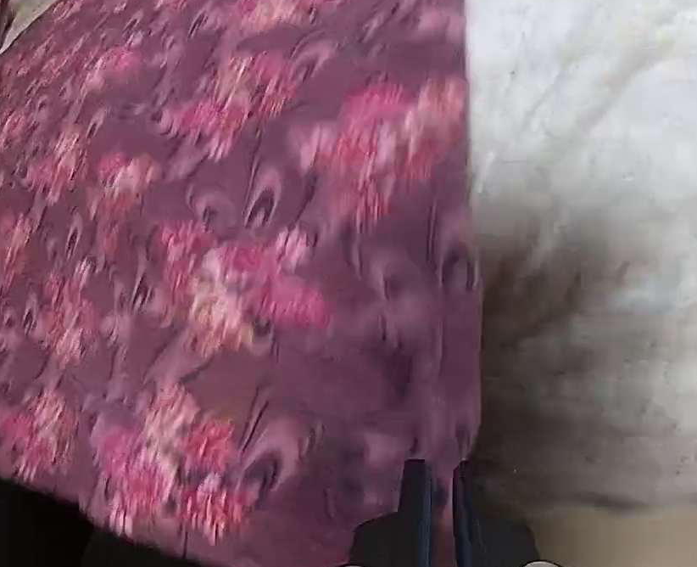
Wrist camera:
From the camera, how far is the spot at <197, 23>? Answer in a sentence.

The spot at <197, 23> is at a depth of 11.0 inches.

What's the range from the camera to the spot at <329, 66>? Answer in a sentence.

The spot at <329, 66> lies at roughly 8.5 inches from the camera.

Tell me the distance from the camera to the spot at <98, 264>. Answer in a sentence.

From the lens, the spot at <98, 264> is about 9.9 inches away.

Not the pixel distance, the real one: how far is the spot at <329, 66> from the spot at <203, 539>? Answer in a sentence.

The 3D distance between the spot at <329, 66> and the spot at <203, 539> comes to 7.7 inches.

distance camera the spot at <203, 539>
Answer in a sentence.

From the lens, the spot at <203, 539> is about 6.4 inches away.

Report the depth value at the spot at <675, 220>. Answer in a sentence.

The depth of the spot at <675, 220> is 5.7 inches.

